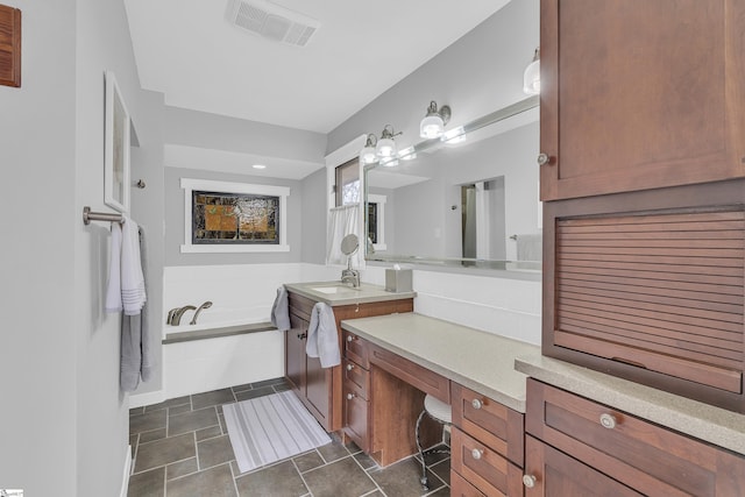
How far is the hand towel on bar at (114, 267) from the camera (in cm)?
124.1
